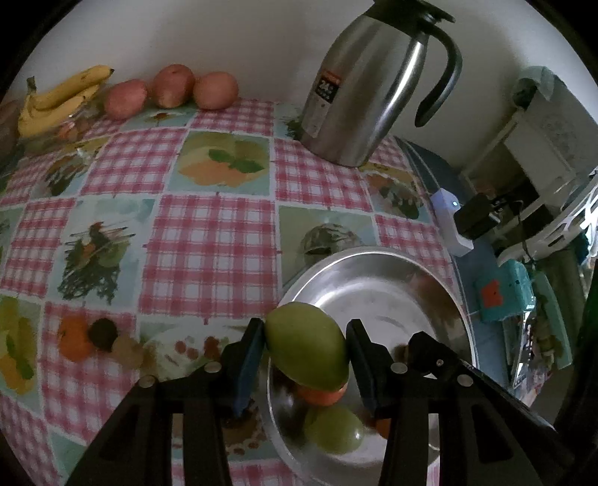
1. depth of the steel thermos jug
8.1 in.
2. What depth would a depth sensor at the camera report for the spot at pixel <412, 232>?
11.3 in.
3. Locate a brown fruit with one point.
<127, 351>
4. Find a green mango and give the pixel.
<307, 346>
5. I want to know how far the spot at pixel <318, 202> is from the camera.
10.0 in.
